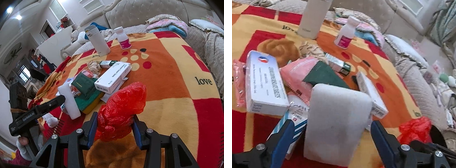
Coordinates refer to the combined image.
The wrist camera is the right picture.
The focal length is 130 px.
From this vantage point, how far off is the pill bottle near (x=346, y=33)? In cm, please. It's roughly 36.2 centimetres from the lens.
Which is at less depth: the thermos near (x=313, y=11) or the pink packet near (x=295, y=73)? The pink packet, by the look of it.
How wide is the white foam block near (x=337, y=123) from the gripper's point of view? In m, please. The white foam block near (x=337, y=123): about 0.056 metres.
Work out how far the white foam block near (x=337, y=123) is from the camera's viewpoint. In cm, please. Maybe 11.8 centimetres.
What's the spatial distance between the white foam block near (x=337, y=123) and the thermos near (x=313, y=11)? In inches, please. Straight line: 11.7 inches.
